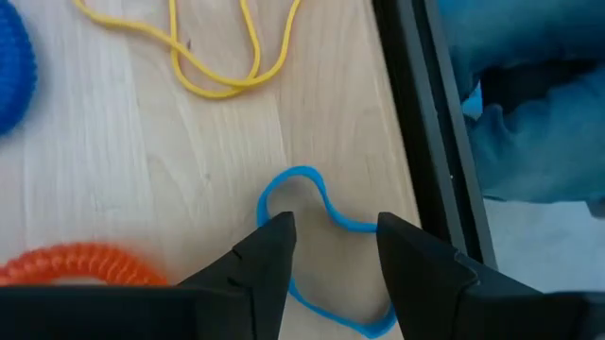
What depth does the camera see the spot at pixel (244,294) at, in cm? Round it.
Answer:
About 5 cm.
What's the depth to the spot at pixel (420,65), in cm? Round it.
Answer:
Looks like 11 cm.
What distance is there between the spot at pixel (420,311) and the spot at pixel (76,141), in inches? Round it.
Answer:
My estimate is 4 in.
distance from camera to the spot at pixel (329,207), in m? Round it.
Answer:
Approximately 0.11 m.
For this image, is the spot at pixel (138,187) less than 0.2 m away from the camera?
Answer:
Yes.
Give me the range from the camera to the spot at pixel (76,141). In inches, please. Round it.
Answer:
Roughly 4 in from the viewpoint.
